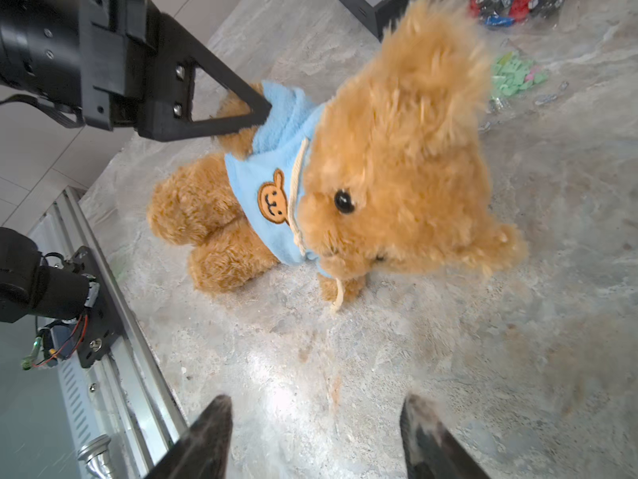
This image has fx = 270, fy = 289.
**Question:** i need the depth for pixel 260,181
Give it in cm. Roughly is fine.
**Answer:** 21 centimeters.

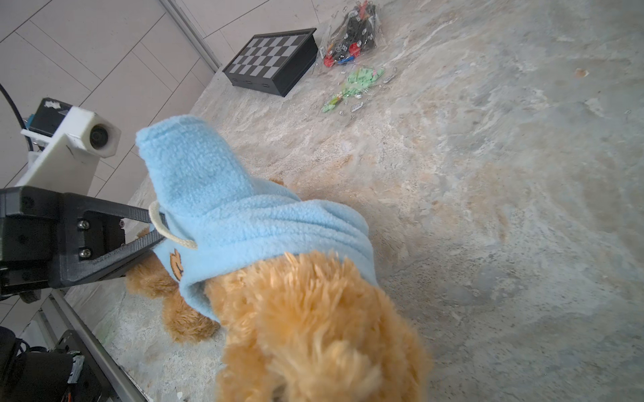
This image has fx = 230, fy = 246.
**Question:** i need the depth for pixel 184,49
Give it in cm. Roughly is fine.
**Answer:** 70 centimeters.

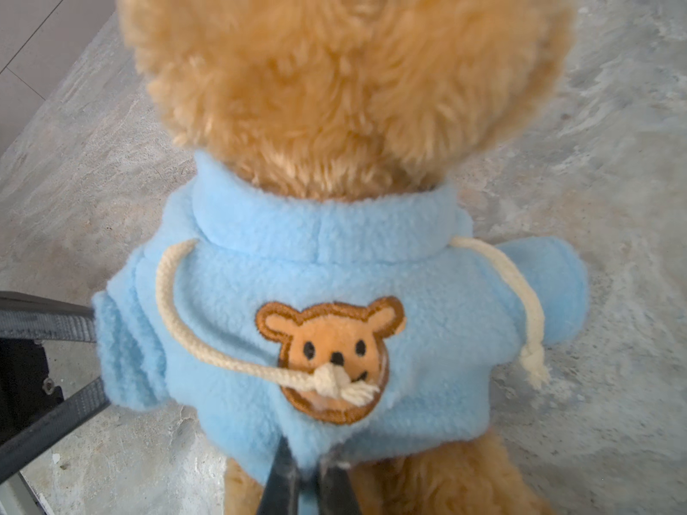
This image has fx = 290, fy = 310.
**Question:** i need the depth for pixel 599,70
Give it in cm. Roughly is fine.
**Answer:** 21 centimeters.

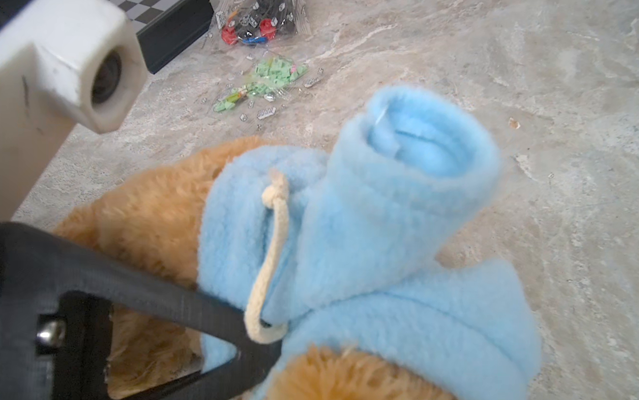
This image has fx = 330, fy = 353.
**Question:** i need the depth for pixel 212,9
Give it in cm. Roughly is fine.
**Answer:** 46 centimeters.

